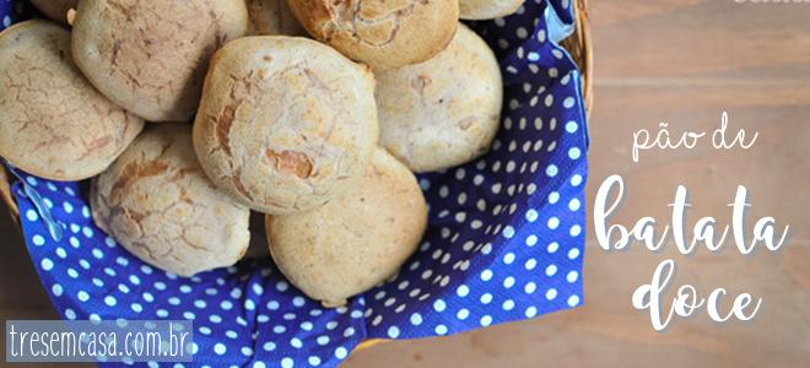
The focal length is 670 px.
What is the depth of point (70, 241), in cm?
27.5
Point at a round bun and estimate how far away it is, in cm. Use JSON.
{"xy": [285, 122], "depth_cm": 23.6}
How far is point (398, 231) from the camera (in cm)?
29.7
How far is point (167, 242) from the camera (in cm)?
27.8
